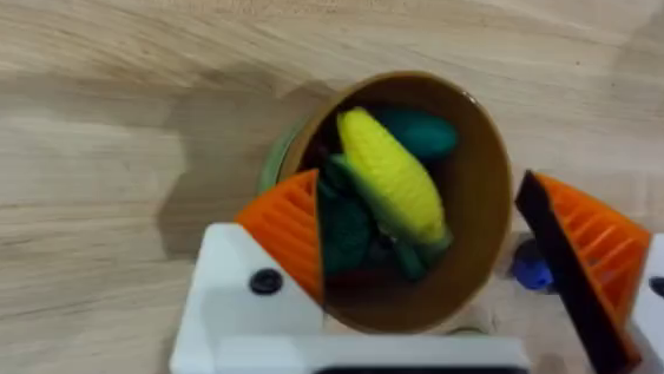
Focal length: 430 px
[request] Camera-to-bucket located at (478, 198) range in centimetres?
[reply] 27.8 cm
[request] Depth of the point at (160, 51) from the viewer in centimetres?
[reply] 27.0 cm
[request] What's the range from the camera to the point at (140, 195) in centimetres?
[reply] 26.0 cm
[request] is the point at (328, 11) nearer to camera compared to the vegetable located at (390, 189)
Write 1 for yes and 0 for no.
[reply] 0
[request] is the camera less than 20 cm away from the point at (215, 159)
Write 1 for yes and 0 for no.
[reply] 0
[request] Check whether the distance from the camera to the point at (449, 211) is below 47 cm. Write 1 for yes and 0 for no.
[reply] 1
